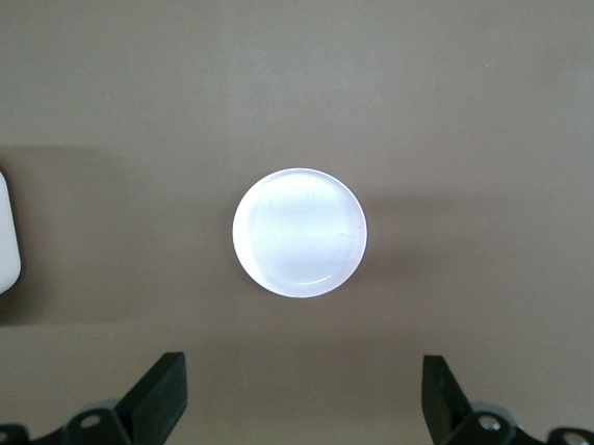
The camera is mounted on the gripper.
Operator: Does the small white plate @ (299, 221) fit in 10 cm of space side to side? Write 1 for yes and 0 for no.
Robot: 0
